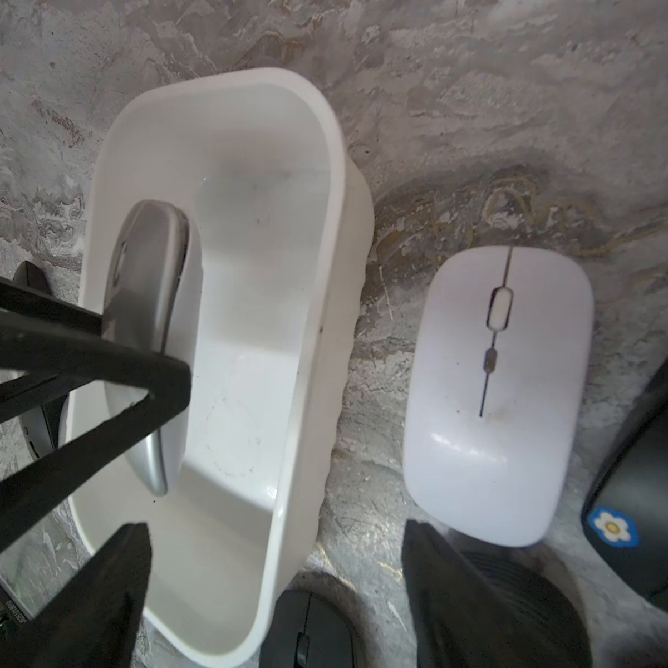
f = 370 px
Operator: If the white mouse were shoved to the left across the picture, would it head toward the edge or the middle?
Robot: the middle
Operator: Which way should the wrist camera pan, right or left, to push the white mouse out of the image soonest?
Robot: left
